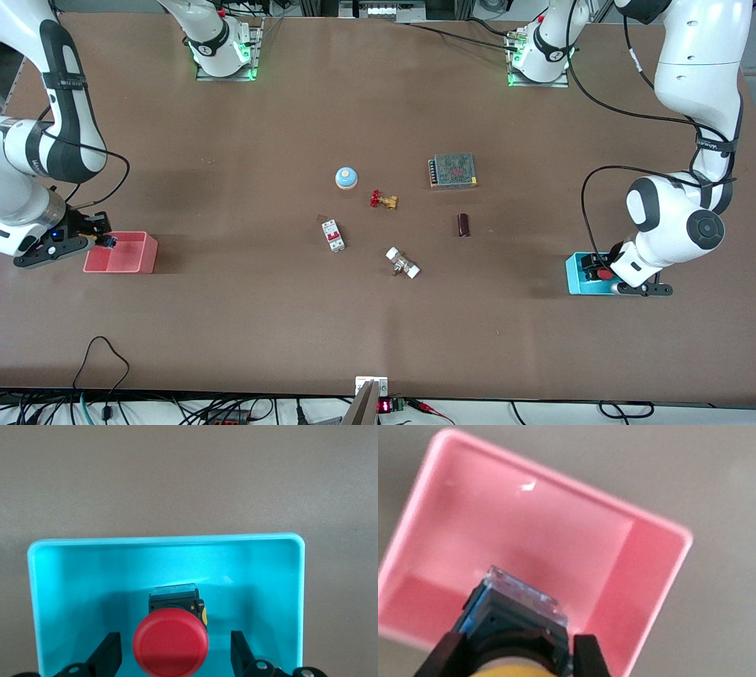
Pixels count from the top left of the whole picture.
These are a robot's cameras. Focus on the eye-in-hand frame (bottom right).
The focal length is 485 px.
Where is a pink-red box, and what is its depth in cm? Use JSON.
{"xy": [527, 524], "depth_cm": 31.3}
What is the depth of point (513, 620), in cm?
15.8
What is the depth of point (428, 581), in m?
0.31
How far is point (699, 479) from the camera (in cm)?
32.7
